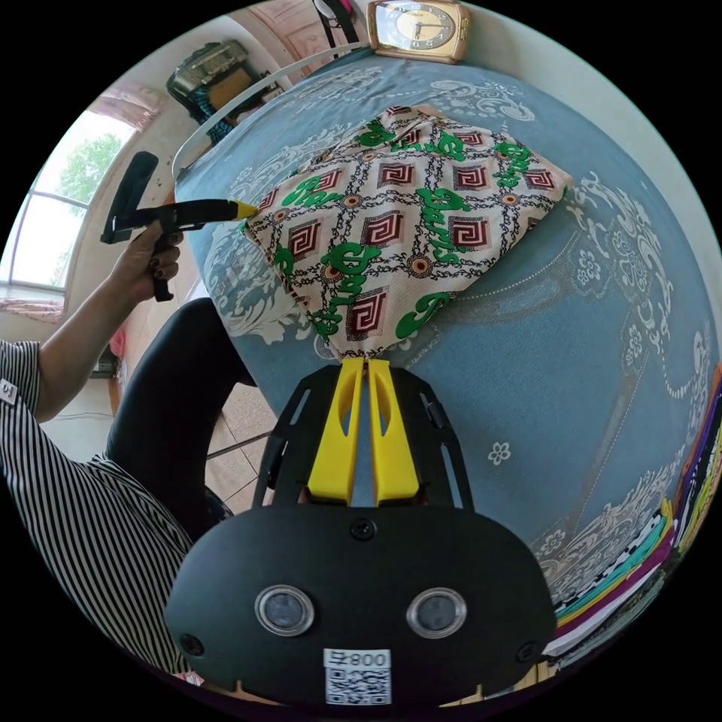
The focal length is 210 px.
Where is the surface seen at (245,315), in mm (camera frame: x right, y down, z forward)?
(-207, -92, 332)

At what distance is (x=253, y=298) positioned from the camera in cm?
32.8

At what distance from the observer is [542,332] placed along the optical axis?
8.39 inches

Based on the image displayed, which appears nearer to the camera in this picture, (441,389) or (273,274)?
(441,389)

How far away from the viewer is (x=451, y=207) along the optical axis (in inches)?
9.08

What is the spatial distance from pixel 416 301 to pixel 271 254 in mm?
244

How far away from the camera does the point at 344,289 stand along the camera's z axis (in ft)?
0.88

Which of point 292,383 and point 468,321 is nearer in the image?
point 468,321

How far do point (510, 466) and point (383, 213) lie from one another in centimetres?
38.5

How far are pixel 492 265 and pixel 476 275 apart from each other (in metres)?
0.04

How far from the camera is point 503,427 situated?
22.6 centimetres

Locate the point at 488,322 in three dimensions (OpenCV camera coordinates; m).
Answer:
(0.157, -0.057, 0.234)

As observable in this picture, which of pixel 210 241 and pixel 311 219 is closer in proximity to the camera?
pixel 311 219

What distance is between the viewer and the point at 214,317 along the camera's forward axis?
0.36m

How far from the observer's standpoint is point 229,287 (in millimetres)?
348

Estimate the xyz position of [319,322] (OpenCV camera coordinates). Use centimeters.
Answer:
(-6.0, -6.3, 28.3)

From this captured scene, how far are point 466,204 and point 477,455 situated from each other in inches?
13.47

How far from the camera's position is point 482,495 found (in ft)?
0.75

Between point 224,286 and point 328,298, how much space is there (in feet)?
0.83

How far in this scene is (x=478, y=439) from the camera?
0.767 ft

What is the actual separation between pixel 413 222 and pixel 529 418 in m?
0.30
